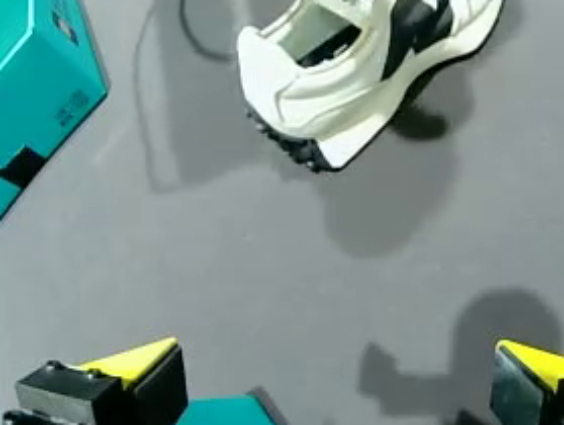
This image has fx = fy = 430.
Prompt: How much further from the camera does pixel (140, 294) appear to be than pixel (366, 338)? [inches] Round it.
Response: Approximately 4 inches

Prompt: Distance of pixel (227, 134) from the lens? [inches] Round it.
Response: Approximately 15 inches

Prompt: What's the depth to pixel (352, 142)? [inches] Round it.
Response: Approximately 13 inches

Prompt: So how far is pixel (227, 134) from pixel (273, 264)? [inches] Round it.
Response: Approximately 5 inches

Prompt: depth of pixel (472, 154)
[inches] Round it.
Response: Approximately 12 inches

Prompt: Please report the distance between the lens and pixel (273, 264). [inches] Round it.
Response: Approximately 13 inches

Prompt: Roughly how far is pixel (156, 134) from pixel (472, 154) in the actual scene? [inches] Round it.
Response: Approximately 12 inches

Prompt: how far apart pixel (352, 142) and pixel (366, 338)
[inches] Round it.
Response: Approximately 6 inches

